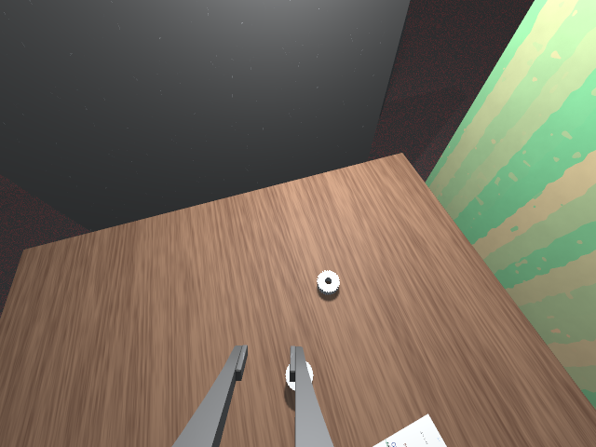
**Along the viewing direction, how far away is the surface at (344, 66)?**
0.521 metres or so.

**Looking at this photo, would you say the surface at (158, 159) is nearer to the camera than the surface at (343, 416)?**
No.

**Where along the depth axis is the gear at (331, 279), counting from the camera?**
0.412 metres.

